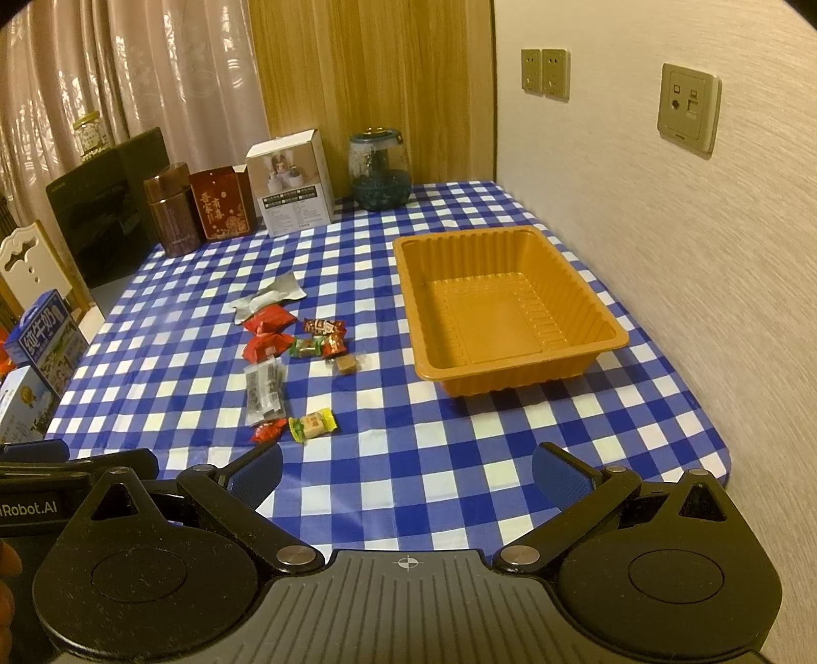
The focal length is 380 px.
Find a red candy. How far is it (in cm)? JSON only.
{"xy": [273, 316], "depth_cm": 48.8}
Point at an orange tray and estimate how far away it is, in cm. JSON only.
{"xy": [498, 310], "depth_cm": 48.3}
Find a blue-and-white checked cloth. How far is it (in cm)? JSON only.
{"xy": [418, 469], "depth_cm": 32.9}
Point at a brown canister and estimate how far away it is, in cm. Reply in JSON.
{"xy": [171, 204], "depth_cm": 63.9}
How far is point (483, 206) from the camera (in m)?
0.74
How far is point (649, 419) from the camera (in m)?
0.33
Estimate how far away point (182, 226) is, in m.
0.68
